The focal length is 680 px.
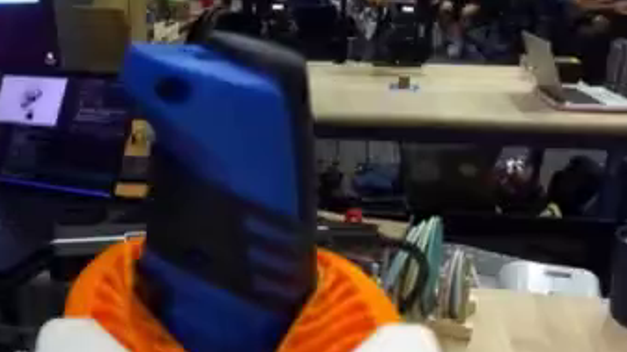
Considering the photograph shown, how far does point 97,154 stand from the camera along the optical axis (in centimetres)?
102.6

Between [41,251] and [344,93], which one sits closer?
[41,251]

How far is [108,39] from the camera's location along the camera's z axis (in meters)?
2.215

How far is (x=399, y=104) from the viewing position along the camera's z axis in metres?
2.257

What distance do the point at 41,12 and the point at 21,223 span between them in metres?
1.011

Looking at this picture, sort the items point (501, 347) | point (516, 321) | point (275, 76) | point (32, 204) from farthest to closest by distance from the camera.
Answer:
1. point (32, 204)
2. point (516, 321)
3. point (501, 347)
4. point (275, 76)

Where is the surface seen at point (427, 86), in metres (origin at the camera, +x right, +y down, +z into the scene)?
(0.400, -0.322, 2.539)

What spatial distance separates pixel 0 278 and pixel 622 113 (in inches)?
78.48

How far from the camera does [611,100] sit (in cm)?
239.2

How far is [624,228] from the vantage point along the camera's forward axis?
3.004 feet

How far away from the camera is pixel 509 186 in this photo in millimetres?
2880

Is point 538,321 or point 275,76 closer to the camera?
point 275,76

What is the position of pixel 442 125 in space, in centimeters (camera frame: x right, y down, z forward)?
(38.1, -15.2, 213.5)

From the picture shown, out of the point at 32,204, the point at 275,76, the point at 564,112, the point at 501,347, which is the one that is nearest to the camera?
the point at 275,76

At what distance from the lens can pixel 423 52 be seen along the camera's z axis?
2.800 m

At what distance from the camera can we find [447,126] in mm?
2136

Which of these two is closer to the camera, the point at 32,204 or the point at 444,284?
the point at 444,284

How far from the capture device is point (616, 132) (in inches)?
85.03

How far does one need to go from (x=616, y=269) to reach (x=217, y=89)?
2.654ft

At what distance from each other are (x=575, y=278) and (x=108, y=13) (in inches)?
67.68

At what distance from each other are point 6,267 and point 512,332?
0.618 metres

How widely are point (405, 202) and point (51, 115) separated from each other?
2052 mm

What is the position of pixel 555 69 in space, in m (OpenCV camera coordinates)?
(0.776, -0.345, 2.360)
